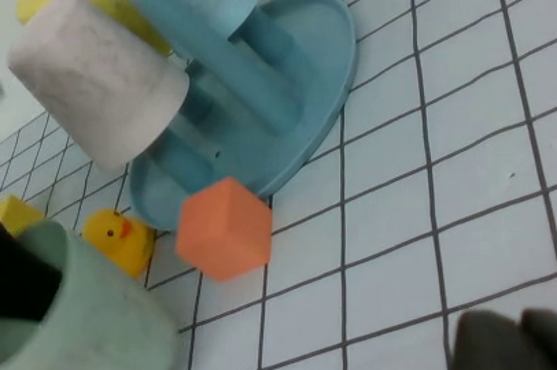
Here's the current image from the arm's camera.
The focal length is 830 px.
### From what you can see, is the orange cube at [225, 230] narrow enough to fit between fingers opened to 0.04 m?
no

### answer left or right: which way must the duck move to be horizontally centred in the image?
right

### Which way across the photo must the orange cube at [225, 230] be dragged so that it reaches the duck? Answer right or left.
left

